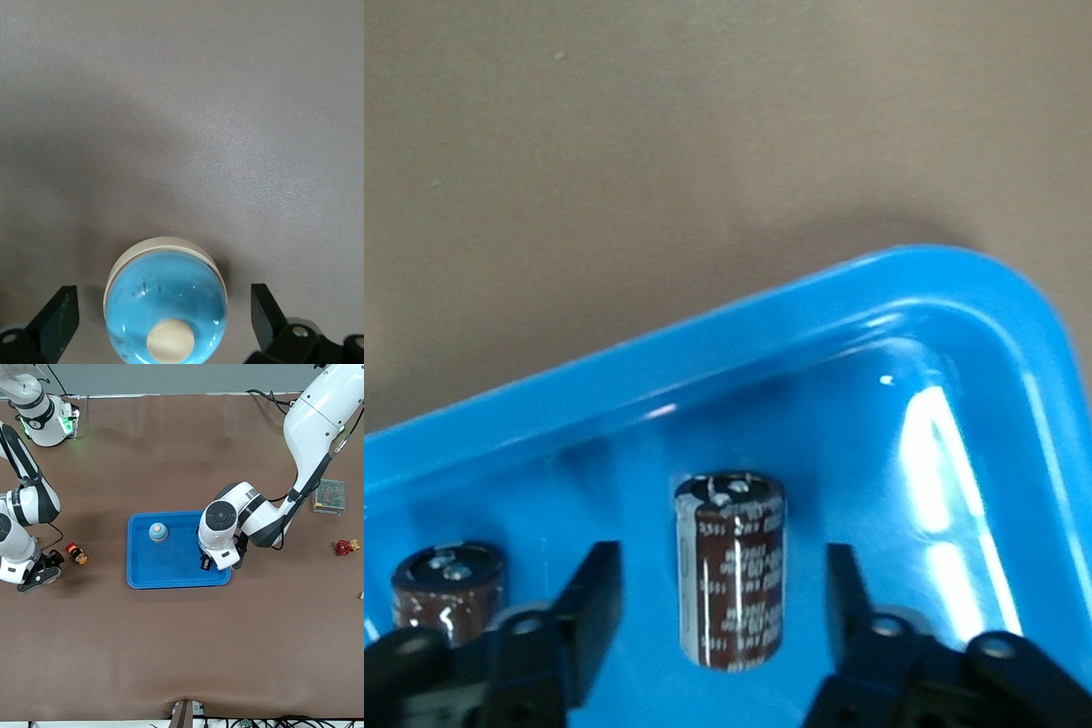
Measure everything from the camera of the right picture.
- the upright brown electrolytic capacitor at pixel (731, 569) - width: 2.8 centimeters
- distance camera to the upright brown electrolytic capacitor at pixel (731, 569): 15.0 centimeters
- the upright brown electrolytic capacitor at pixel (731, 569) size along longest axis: 5.2 centimeters
